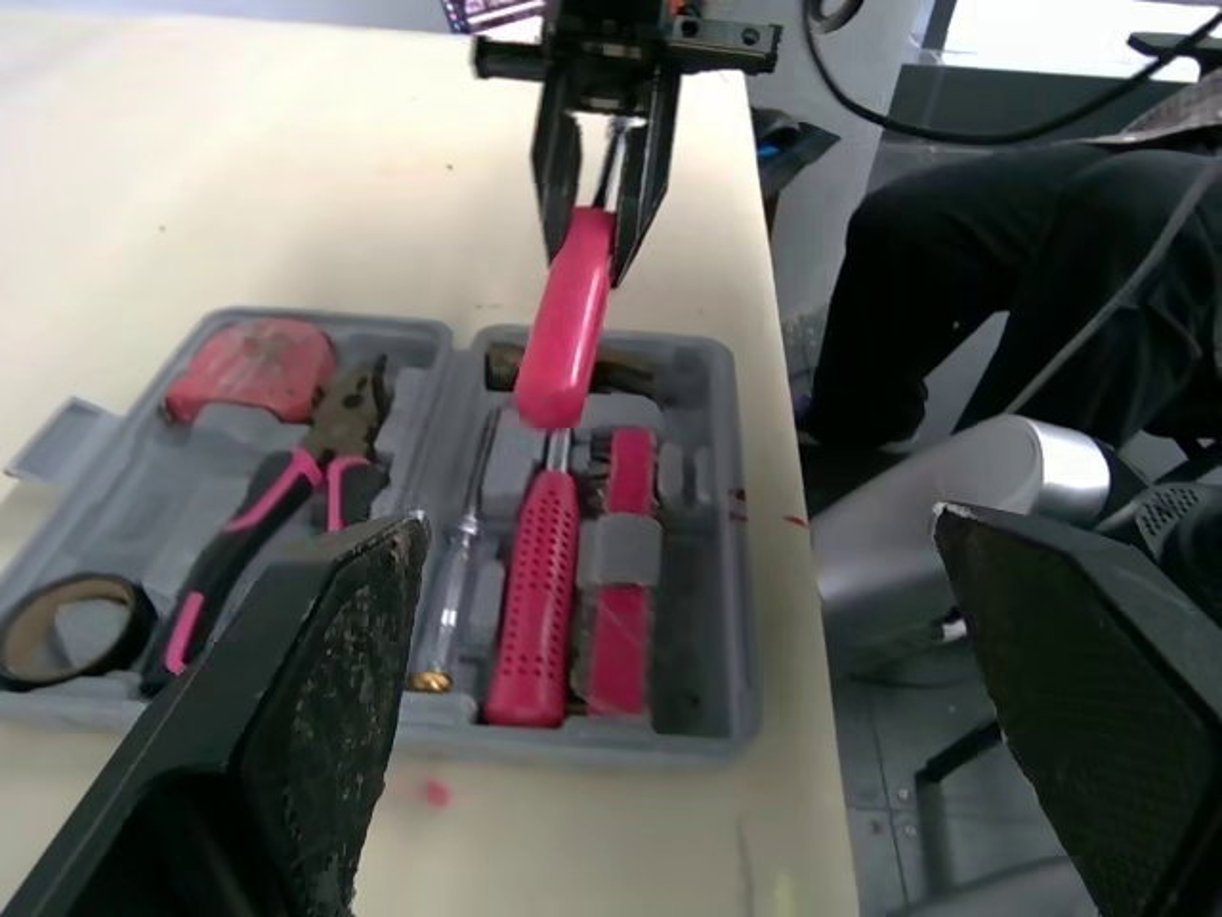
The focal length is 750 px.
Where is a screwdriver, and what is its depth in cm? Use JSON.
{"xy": [531, 667], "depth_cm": 22.6}
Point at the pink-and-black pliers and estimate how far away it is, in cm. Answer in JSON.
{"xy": [333, 463], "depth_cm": 27.7}
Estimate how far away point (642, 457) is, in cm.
28.7
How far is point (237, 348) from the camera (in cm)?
32.6
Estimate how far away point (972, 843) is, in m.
0.865
